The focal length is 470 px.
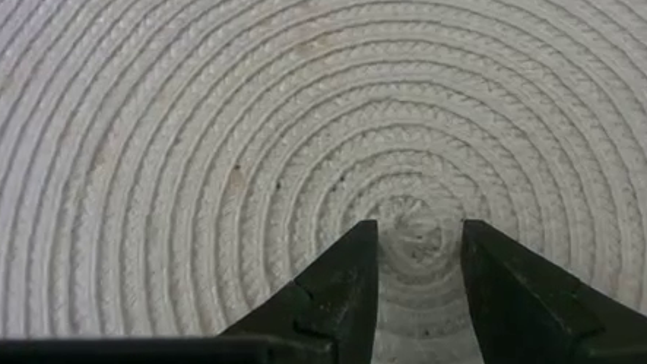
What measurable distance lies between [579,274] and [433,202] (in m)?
0.04

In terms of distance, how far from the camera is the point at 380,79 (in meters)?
0.12

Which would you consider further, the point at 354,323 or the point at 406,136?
the point at 406,136

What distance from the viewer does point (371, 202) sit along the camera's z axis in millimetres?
114

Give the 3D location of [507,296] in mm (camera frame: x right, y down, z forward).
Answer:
(31, 19, 76)

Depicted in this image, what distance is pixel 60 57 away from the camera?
0.432ft

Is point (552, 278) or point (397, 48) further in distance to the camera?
point (397, 48)

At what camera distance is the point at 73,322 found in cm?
12.0

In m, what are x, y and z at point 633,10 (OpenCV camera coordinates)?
(0.080, -0.044, 0.111)

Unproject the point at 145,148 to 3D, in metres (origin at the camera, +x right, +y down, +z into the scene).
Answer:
(-0.044, -0.009, 0.124)

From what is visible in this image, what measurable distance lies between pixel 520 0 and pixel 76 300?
0.13m

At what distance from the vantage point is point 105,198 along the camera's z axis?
0.12m

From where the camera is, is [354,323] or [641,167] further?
[641,167]

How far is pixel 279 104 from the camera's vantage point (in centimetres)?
12.1

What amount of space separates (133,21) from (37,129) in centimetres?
3.7

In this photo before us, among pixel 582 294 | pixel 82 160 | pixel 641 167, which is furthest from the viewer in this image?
pixel 82 160

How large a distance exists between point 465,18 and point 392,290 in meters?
0.07

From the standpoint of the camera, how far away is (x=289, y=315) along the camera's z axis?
0.07 metres

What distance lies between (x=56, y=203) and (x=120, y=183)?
0.02 metres

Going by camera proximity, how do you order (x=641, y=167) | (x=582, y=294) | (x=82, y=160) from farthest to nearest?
(x=82, y=160) → (x=641, y=167) → (x=582, y=294)

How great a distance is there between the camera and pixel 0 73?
133 millimetres

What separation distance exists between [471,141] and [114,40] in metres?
0.10

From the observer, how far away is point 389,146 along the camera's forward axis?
0.380 feet
